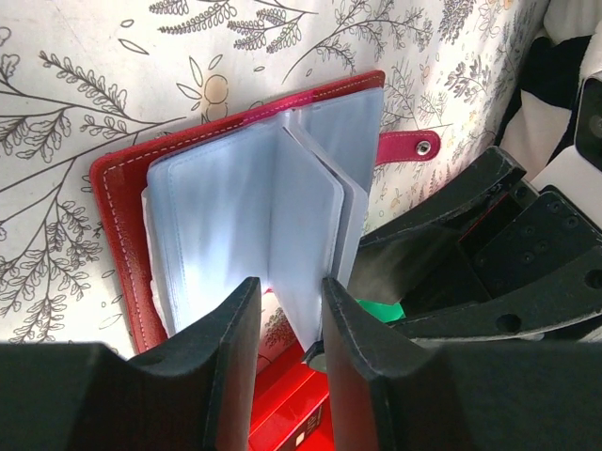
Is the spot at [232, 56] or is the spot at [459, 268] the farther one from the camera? spot at [459, 268]
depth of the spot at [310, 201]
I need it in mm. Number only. 149
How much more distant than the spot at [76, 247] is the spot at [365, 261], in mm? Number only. 75
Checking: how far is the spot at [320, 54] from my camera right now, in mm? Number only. 175
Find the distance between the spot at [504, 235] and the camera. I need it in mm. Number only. 193
